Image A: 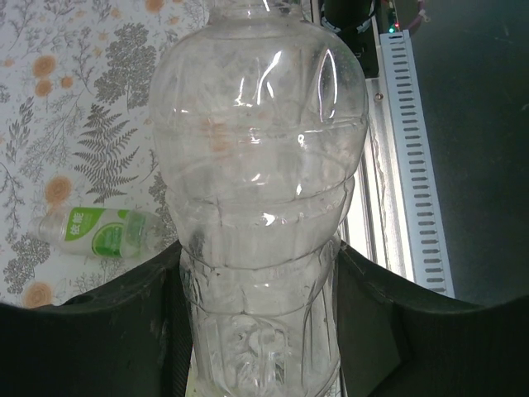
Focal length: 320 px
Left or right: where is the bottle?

left

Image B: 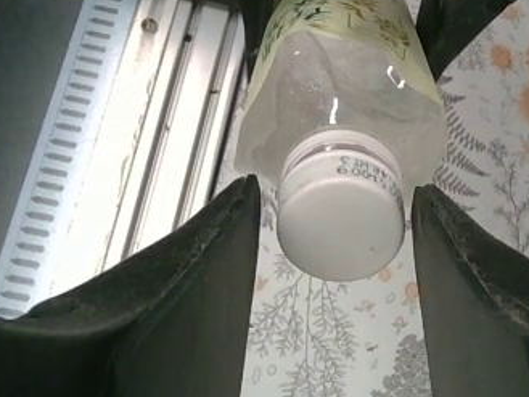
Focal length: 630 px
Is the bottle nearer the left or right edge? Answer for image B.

right

